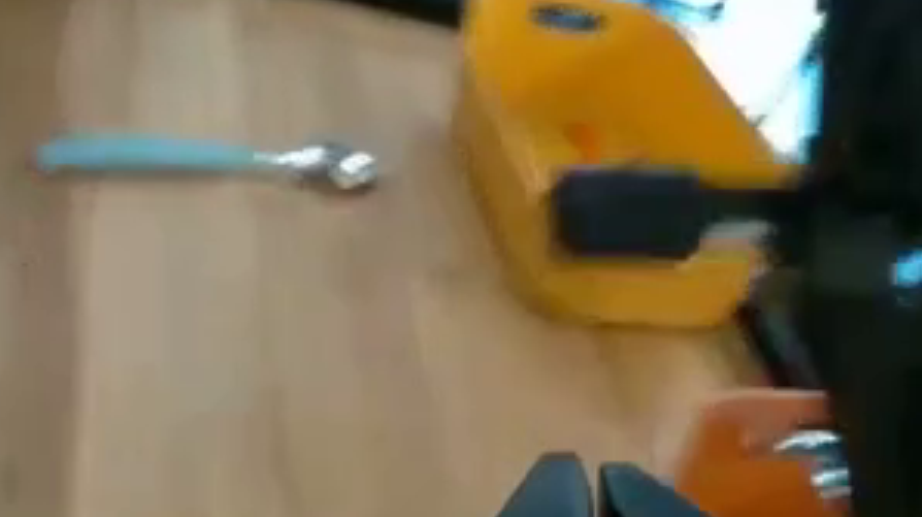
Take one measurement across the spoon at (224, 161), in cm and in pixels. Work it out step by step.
Physical size: about 15.3 cm
Opposite edges: (38, 154), (375, 168)
Apparent size = sqrt((375 - 38)^2 + (168 - 154)^2) = 337 px
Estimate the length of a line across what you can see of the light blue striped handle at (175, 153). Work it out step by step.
Physical size: about 9.7 cm
Opposite edges: (38, 153), (258, 153)
Apparent size = 258 - 38 = 220 px
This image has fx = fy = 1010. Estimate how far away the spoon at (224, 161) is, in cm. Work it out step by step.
Depth = focal length * physical size / apparent size = 1010 * 15.3 / 337 = 45.9 cm
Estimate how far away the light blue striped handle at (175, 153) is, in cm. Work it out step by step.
Depth = focal length * physical size / apparent size = 1010 * 9.7 / 220 = 44.5 cm
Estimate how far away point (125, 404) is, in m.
0.35
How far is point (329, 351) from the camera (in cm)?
40.5
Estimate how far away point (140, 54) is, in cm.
49.9
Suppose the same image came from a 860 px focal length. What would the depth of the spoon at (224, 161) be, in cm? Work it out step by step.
Depth = focal length * physical size / apparent size = 860 * 15.3 / 337 = 39.0 cm
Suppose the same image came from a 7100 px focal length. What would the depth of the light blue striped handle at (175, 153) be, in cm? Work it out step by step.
Depth = focal length * physical size / apparent size = 7100 * 9.7 / 220 = 313.0 cm
